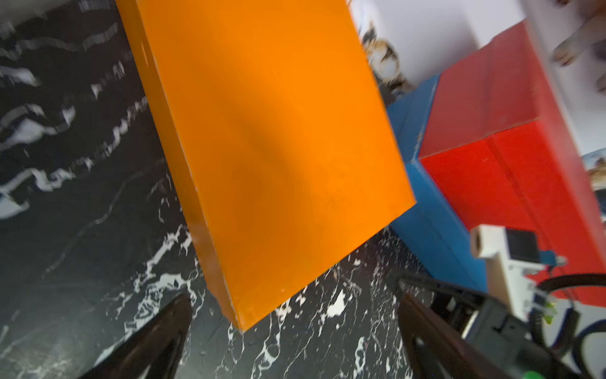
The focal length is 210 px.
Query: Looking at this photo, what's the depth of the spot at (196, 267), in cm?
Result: 23.0
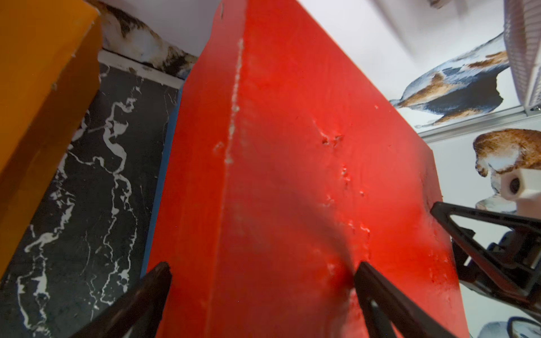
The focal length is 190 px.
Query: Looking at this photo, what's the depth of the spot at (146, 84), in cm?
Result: 27.1
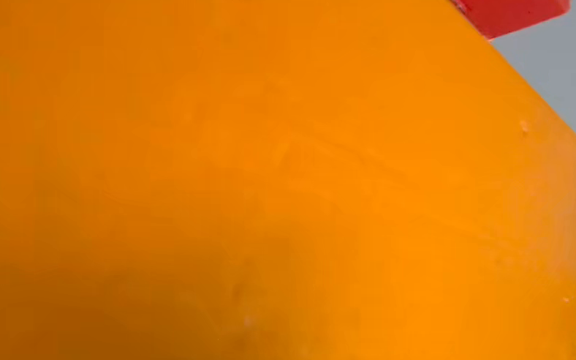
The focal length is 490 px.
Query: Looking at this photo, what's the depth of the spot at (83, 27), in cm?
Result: 6.2
